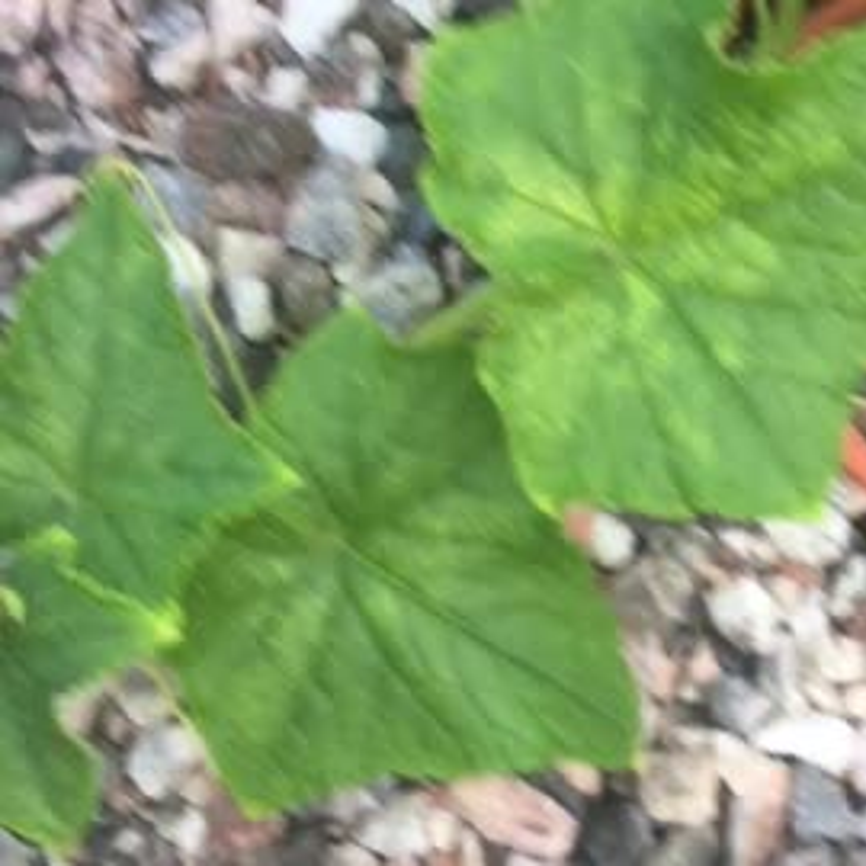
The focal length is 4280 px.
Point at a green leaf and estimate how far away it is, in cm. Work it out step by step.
Pixel: (392, 594)
Edges: (322, 331), (444, 774)
Size in pixels = √((444 − 322)² + (774 − 331)²) = 459 px
Physical size ≈ 10.6 cm
Distance = focal length × physical size / size in pixels = 4280 × 10.6 / 459 = 98.8 cm
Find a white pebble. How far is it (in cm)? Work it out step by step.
Pixel: (809, 742)
Edges: (755, 736), (854, 748)
Size in pixels = √((854 − 755)² + (748 − 736)²) = 100 px
Physical size ≈ 2.4 cm
Distance = focal length × physical size / size in pixels = 4280 × 2.4 / 100 = 102.7 cm
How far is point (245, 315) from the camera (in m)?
1.022
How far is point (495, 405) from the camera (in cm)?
98.1
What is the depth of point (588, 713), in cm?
98.6
